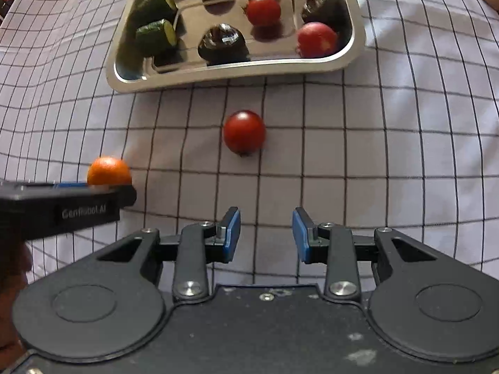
Suppose the photo is turned upside down. Does the dull red round fruit seen at (317, 40) end up nearer the top than the small round red tomato seen at (243, 129)? No.
Scanning the photo from top to bottom, do you reach the small round red tomato seen at (243, 129) after the dull red round fruit seen at (317, 40)? Yes.
